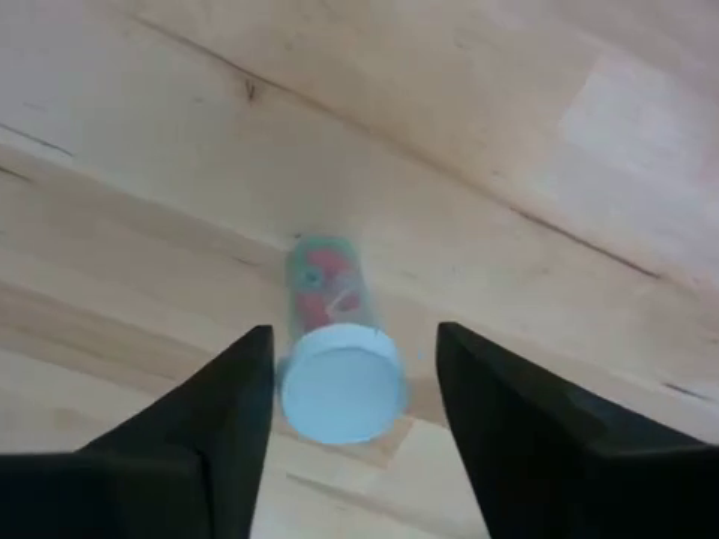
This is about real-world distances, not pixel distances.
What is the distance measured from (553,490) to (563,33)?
0.389 feet

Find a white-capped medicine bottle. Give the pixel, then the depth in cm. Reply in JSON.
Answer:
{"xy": [330, 352], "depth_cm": 9.4}

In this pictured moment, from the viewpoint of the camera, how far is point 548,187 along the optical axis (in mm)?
153

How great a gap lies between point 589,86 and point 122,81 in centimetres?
13.2

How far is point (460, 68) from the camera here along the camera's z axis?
13.7cm

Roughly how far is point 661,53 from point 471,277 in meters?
0.08

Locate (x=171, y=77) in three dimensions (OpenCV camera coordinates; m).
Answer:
(-0.054, -0.055, 0.135)

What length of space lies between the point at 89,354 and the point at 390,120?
13.6 cm

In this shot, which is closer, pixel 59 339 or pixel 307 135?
pixel 307 135

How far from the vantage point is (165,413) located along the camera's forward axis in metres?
0.07

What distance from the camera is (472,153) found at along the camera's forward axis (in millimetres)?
148

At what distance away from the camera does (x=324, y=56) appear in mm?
134

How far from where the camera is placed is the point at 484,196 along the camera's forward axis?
0.503 feet

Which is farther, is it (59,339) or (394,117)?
(59,339)

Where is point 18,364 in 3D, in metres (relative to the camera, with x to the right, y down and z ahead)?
(-0.129, 0.036, 0.174)

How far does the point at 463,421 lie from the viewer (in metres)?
0.09

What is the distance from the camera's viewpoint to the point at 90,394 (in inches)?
7.12

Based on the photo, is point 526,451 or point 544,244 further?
point 544,244
